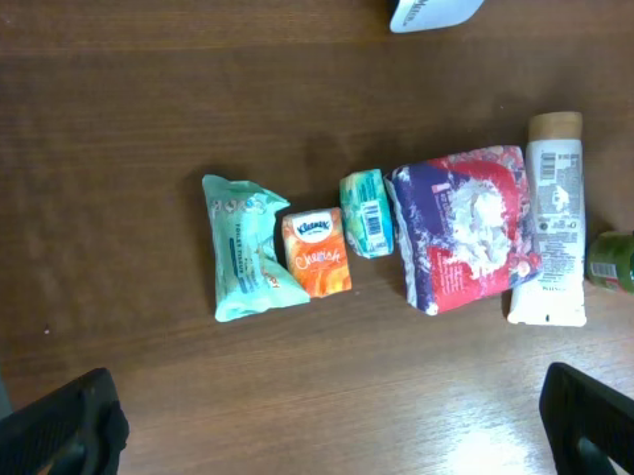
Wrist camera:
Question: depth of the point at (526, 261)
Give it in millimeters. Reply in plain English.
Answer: Relative to the camera, the point at (526, 261) sits at a depth of 385 millimeters.

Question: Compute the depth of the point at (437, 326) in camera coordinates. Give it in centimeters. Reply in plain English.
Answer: The distance between the lens and the point at (437, 326) is 43.3 centimeters.

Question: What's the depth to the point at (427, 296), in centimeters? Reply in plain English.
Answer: The point at (427, 296) is at a depth of 37.6 centimeters.

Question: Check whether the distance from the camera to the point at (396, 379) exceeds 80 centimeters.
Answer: no

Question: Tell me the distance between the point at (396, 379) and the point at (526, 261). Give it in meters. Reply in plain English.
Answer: Straight-line distance, the point at (396, 379) to the point at (526, 261): 0.169 meters.

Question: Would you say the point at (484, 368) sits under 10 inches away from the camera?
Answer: no

